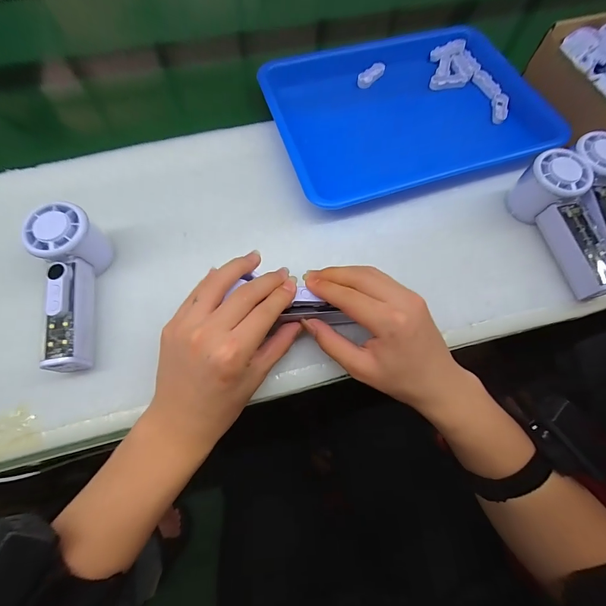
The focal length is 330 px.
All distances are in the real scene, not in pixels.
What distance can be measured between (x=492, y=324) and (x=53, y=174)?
54.2 cm

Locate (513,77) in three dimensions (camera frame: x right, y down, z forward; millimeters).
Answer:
(296, -316, 464)

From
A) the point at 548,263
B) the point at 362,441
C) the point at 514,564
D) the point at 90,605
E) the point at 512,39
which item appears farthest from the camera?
the point at 512,39

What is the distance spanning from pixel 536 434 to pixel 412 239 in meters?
0.217

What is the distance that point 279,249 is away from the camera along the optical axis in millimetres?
371

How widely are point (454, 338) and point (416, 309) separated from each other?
0.298 feet

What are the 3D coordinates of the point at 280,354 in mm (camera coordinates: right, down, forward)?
(-19, 45, 288)

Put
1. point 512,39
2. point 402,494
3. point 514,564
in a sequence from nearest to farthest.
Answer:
point 514,564
point 402,494
point 512,39

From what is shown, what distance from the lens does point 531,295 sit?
0.347 m

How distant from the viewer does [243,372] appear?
9.60 inches

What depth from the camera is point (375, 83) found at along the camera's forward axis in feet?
1.539

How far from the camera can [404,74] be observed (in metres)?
0.476

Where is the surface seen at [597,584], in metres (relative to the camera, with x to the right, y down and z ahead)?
(0.228, 0.218, 0.256)

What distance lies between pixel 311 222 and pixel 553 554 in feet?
1.237

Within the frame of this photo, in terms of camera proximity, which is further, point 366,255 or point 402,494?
point 402,494

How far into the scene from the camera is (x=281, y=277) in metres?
0.285

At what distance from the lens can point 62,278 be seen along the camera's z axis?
29.3 cm

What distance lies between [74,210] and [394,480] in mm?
458

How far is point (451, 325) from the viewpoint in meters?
0.327

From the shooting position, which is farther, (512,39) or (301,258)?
(512,39)

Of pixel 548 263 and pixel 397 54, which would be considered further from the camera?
pixel 397 54

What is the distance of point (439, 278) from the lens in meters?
0.347

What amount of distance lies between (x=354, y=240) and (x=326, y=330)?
12.6cm
